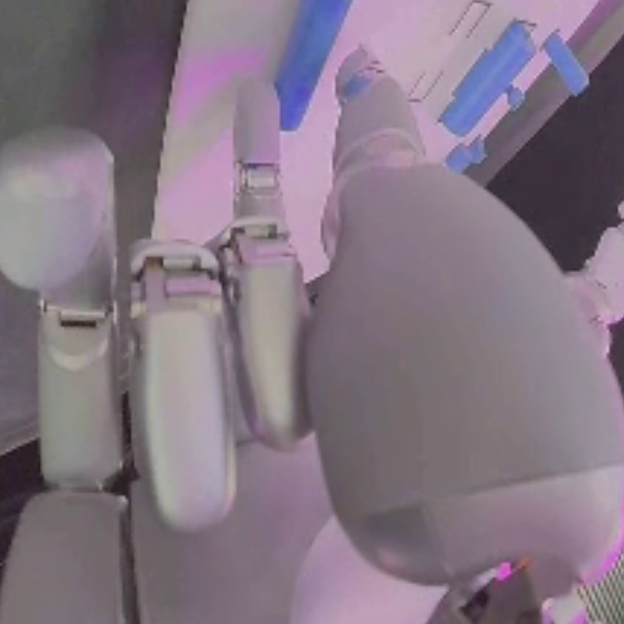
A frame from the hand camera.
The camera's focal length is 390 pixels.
### Identify whichever of the point at column 502, row 86 and the point at column 36, row 74 lies farther from the camera.
the point at column 502, row 86

### Identify whichever of the point at column 13, row 438 and the point at column 132, row 173 lies farther from the camera.
the point at column 13, row 438

### Identify whichever of the point at column 567, row 141 and the point at column 144, row 16 lies farther from the camera.
the point at column 567, row 141

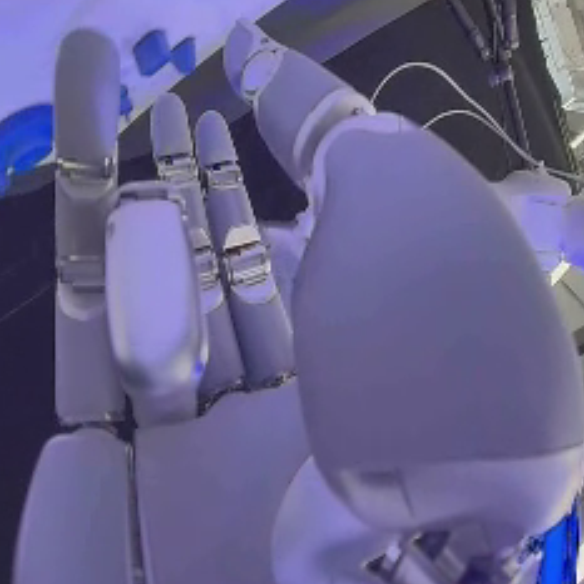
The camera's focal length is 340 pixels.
### Identify whichever of the point at column 241, row 6 and the point at column 439, row 36 lies farther from the camera.
the point at column 439, row 36

### Identify whichever of the point at column 545, row 78 and the point at column 479, row 53 lies farther from the camera.
the point at column 545, row 78

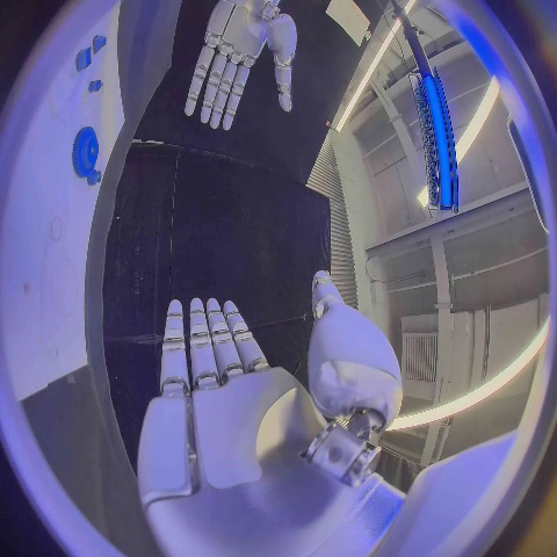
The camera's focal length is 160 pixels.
### Identify whichever of the point at column 274, row 210 and the point at column 224, row 266 lies farther from the camera.
the point at column 274, row 210

### Identify whichever of the point at column 366, row 291 and the point at column 270, row 255 lies farther from the camera.
the point at column 366, row 291

